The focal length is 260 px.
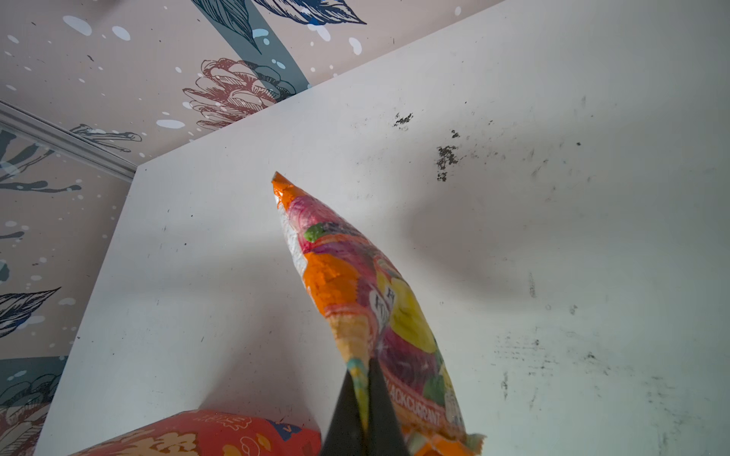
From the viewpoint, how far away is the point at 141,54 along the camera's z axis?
462mm

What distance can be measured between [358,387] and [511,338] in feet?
0.706

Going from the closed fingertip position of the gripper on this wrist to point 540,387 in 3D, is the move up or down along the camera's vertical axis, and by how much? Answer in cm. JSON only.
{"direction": "down", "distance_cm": 7.8}

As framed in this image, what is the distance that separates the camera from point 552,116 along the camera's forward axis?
27.9 centimetres

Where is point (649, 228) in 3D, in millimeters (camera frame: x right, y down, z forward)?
(242, 3, 216)

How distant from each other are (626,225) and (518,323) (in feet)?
0.400

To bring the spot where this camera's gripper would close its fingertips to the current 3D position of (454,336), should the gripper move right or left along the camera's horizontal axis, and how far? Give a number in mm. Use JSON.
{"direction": "right", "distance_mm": 90}

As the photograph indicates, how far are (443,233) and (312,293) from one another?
0.738 ft

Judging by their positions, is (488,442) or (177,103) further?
(177,103)

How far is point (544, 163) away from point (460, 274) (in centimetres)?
14.0

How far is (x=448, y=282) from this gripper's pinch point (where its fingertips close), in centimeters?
19.9

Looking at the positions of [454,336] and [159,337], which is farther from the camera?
[159,337]

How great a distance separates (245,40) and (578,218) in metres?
0.532

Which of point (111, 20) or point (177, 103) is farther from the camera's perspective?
point (177, 103)

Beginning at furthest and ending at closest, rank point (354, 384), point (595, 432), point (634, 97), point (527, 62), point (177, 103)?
point (177, 103), point (527, 62), point (634, 97), point (595, 432), point (354, 384)

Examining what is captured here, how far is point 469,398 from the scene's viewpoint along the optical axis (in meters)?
0.232

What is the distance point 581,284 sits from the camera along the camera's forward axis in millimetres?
223

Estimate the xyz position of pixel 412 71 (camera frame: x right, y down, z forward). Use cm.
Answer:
(7.4, -21.7, 38.9)

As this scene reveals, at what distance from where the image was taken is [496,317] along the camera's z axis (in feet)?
0.796

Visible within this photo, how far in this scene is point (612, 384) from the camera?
197 mm

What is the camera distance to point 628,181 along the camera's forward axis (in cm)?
23.2

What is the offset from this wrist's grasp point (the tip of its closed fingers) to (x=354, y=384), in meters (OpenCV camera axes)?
(-0.002, -0.006, -0.019)

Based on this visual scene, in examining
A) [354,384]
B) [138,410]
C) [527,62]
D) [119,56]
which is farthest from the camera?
[119,56]

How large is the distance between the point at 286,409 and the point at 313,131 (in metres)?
0.383

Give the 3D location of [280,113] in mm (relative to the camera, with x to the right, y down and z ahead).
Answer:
(-166, -205, 506)

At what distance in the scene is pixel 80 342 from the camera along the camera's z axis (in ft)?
1.819

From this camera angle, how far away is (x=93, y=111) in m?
0.577
